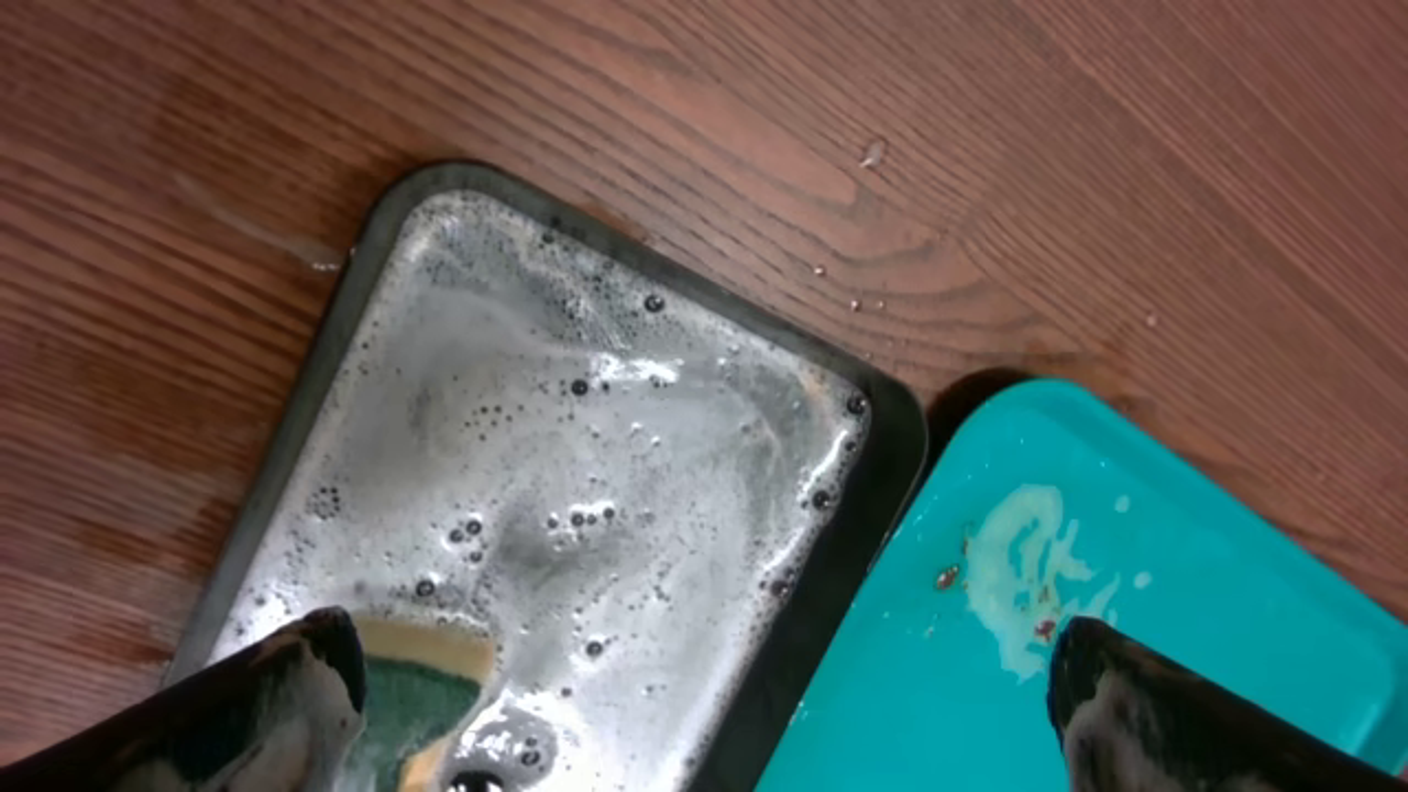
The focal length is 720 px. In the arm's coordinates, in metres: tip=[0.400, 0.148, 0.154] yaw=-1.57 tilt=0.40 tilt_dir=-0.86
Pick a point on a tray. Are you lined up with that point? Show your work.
Tray: pixel (588, 474)
Spot straight below the gripper: (565, 411)
Offset right in the image ~ 0.007 m
Offset up in the image ~ -0.023 m
Image right, in the arm's axes = (cos(yaw), sin(yaw)) = (cos(-1.57), sin(-1.57)) = (0.001, -1.000)
Image up, in the arm's axes = (-sin(yaw), cos(yaw)) = (1.000, 0.001)
Move = offset right * image right + offset up * image up = 0.007 * (0.001, -1.000) + (-0.023) * (1.000, 0.001) = (-0.023, -0.007) m
Goal = tip + move = (0.400, 0.148) + (-0.023, -0.007) = (0.377, 0.141) m
Distance to move = sqrt((-0.023)**2 + (-0.007)**2) = 0.024 m
Lined up (within 0.02 m)? 0.024 >= 0.02, so no
